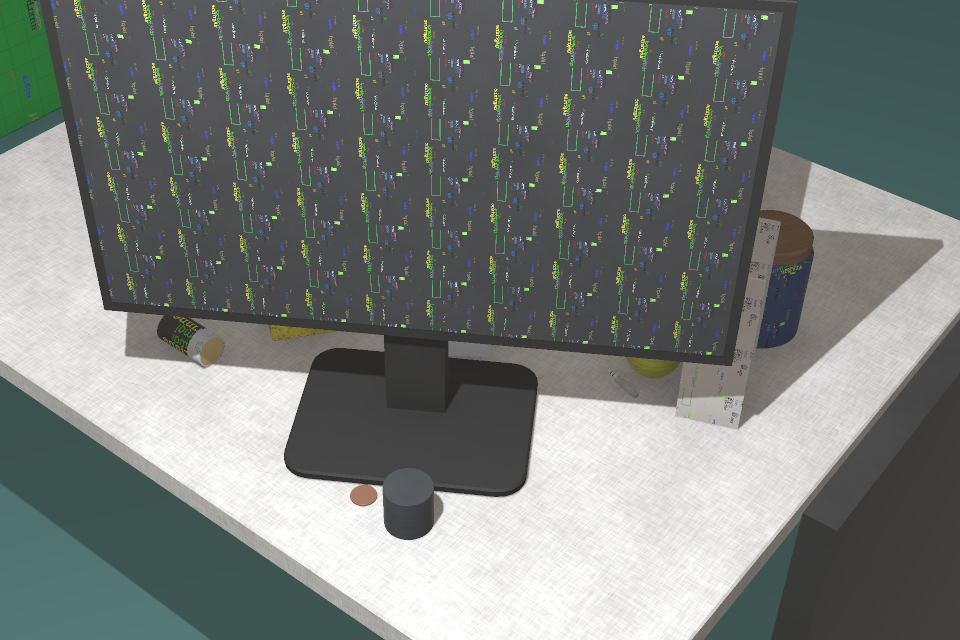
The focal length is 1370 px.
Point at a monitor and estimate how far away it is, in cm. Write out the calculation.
Location: (427, 194)
Edges: (91, 248), (752, 248)
Apparent span = 752 - 91 = 661 px
Actual span ~ 56.1 cm
Distance from the camera = focal length * actual span / apparent span = 1370 * 56.1 / 661 = 116.3 cm
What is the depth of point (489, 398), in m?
1.29
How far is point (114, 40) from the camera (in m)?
1.05
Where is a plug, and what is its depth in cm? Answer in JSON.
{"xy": [624, 384], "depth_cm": 131.5}
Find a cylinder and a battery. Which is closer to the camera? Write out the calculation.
Cylinder: at (408, 503), depth ~ 114.5 cm
Battery: at (191, 339), depth ~ 132.1 cm
Depths: 114.5 < 132.1
Answer: cylinder
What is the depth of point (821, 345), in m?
1.37
